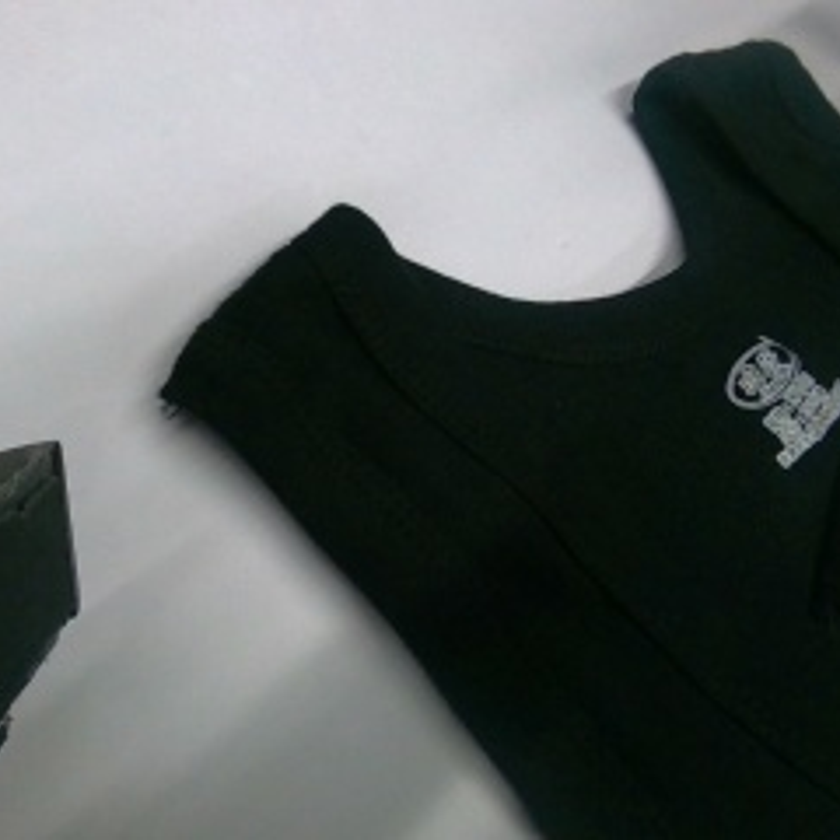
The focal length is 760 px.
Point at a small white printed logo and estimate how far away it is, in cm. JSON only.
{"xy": [789, 397], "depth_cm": 16.5}
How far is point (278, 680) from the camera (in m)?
0.115
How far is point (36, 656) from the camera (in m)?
0.080
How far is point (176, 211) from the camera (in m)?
0.154
